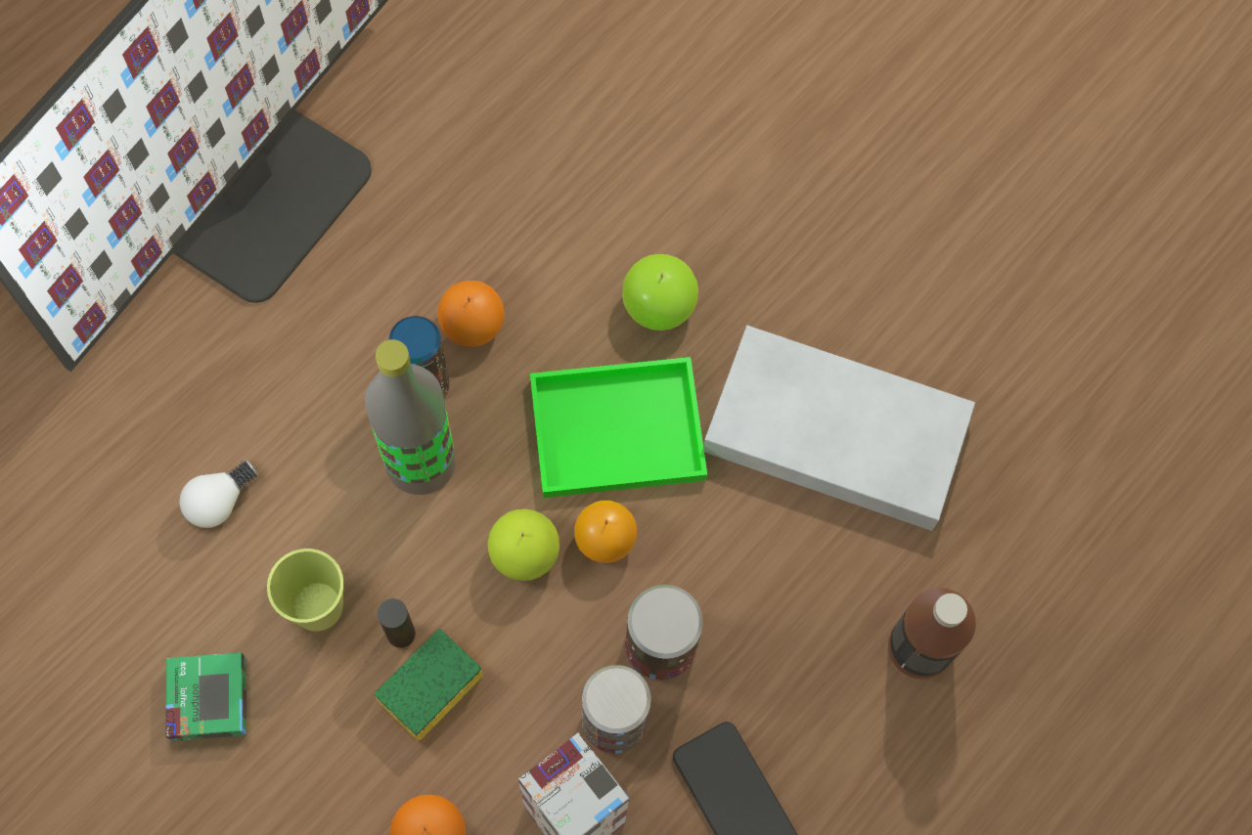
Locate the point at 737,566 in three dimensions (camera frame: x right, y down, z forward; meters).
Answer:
(0.118, 0.157, 1.847)

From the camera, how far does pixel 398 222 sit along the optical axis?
6.486 ft

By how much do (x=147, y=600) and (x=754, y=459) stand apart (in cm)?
65.1

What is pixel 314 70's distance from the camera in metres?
1.906

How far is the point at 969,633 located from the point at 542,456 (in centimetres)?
48.3

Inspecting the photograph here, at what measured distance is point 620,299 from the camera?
6.399ft

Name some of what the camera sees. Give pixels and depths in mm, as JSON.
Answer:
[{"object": "sponge", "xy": [428, 684], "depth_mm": 1758}, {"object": "can", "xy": [663, 632], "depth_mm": 1708}]

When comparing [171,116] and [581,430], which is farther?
[581,430]

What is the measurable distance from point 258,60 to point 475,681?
670 mm

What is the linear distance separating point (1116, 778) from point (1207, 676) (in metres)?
0.149

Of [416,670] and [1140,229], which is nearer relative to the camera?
[416,670]

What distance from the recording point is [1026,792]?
1772mm

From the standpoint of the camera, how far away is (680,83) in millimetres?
2048

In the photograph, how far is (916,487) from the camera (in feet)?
6.038

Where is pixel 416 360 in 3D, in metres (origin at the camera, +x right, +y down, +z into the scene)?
(-0.213, -0.058, 1.777)

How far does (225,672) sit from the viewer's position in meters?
1.769

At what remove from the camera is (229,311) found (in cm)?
193.5

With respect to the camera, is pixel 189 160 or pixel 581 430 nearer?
pixel 189 160
